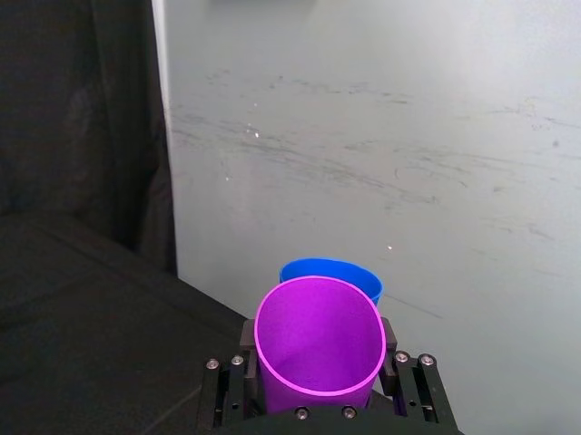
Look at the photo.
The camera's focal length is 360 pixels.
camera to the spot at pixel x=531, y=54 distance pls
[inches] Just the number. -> 17.1
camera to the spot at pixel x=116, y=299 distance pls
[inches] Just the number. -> 18.8
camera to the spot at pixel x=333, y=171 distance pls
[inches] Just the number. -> 25.6
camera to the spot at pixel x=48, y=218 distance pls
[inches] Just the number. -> 27.4
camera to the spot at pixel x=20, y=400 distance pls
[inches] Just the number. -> 12.7
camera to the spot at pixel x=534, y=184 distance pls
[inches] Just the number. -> 18.2
